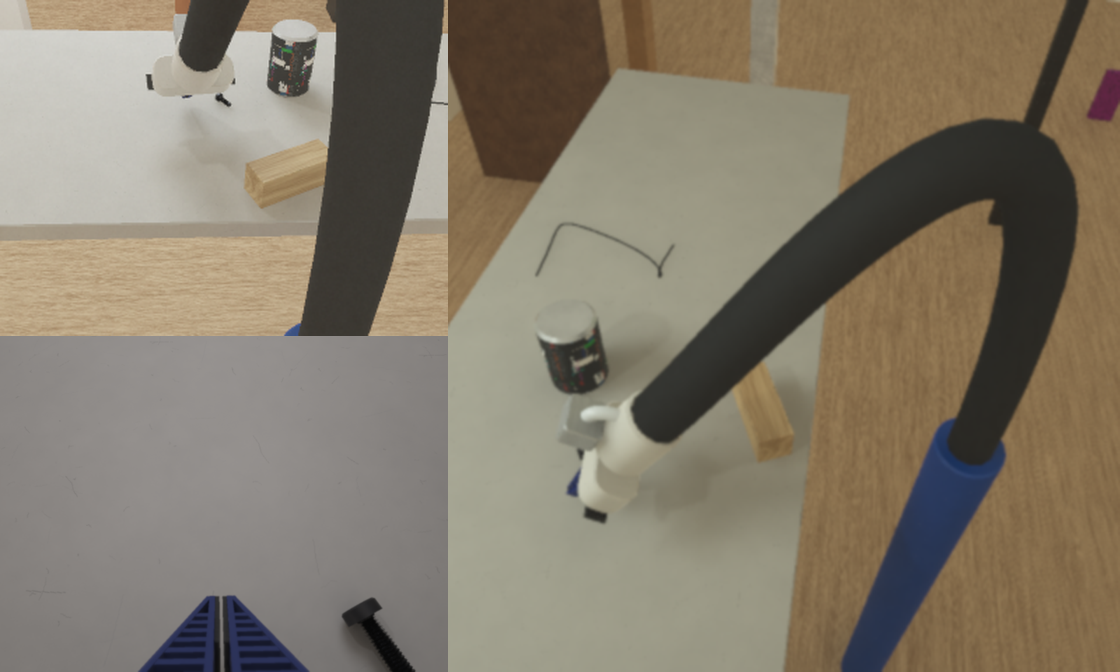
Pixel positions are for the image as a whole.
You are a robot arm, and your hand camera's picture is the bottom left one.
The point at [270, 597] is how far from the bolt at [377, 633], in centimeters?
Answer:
I'd say 4 centimeters.
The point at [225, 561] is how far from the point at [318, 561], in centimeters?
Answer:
I'd say 4 centimeters.
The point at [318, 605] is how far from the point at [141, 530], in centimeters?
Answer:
I'd say 9 centimeters.
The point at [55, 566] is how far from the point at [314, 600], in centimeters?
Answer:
I'd say 12 centimeters.
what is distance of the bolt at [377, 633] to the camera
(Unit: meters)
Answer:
Roughly 0.12 meters.
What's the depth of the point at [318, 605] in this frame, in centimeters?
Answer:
Depth: 13 centimeters.
